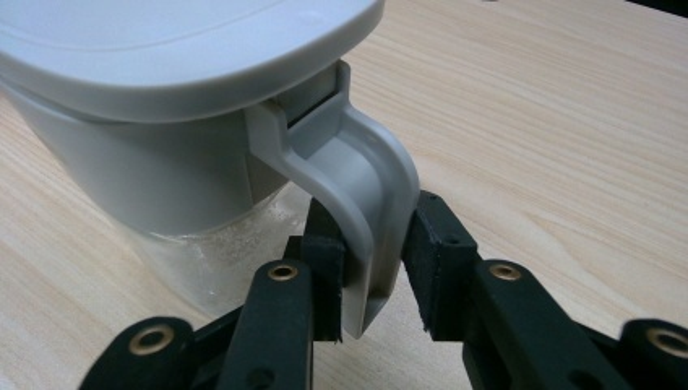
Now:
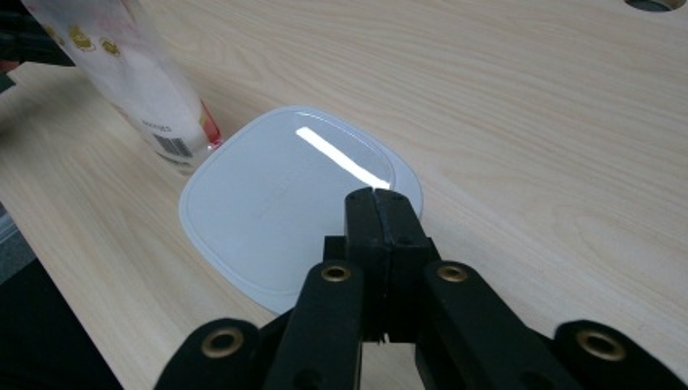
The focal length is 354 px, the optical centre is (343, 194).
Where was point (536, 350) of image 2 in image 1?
on the gripper
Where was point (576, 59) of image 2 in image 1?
[415, 25]
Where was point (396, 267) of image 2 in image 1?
on the gripper
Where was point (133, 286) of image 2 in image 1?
out of view
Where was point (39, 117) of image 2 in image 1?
out of view
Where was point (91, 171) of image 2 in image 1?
out of view
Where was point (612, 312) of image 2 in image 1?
hidden
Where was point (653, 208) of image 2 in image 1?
[478, 149]
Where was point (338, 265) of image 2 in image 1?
on the gripper
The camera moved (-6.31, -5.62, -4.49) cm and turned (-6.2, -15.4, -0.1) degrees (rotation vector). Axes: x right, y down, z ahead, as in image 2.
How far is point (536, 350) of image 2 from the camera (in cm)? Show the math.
Same point in image 1: it moves with the camera, so can't triangulate
Depth by eye ≈ 5.1 cm
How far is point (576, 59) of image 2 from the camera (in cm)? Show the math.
Same point in image 1: (415, 25)
Lens distortion: small
With the camera's turn undone = (415, 25) rotated by (6.2, 15.4, 0.1) degrees = (532, -46)
Parallax in y = -46 − 59 = -105 px
Pixels from centre = -46 − 194 = -240 px
Depth = (focal length × move down − pixels from centre × move ahead) ÷ parallax = (354 × (-5.62) − (-240) × (-4.49)) ÷ (-105) = (-1989.48 − 1077.6) ÷ (-105) = -3067.08 ÷ (-105) = 29.2 cm
